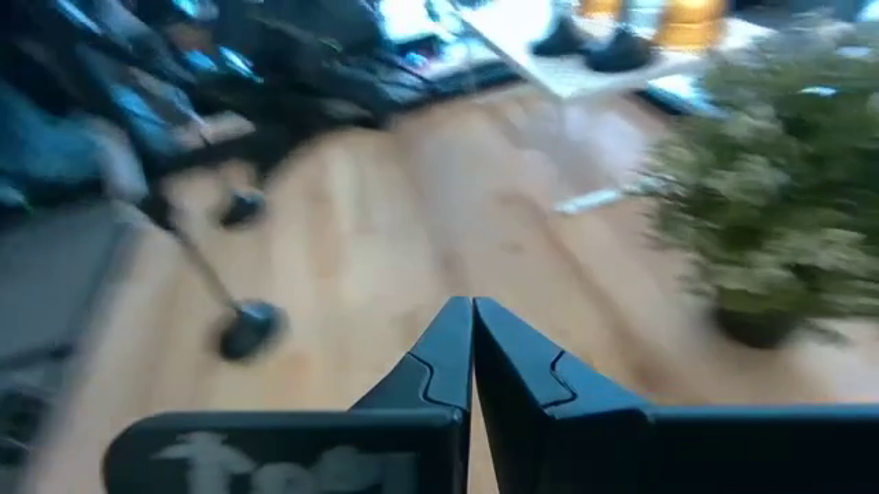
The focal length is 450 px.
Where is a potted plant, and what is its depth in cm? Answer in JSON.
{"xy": [761, 187], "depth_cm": 22.4}
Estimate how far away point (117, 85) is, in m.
0.606
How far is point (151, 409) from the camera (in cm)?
38.9
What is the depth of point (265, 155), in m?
0.375
